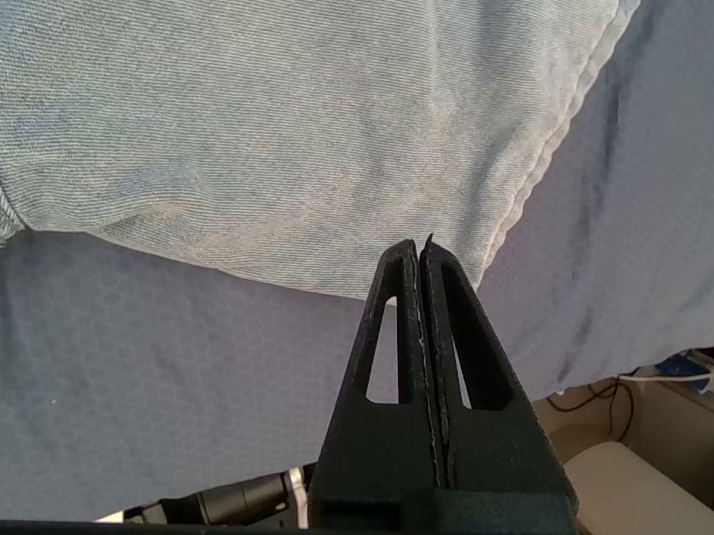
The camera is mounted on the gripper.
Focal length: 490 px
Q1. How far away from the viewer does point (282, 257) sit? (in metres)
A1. 0.221 metres

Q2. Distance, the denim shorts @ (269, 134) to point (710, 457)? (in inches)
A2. 52.4 inches

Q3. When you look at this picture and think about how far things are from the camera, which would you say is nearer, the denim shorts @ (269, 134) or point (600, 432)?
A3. the denim shorts @ (269, 134)

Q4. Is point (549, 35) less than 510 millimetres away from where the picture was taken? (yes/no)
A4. yes

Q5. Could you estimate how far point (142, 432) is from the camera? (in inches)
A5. 9.4 inches

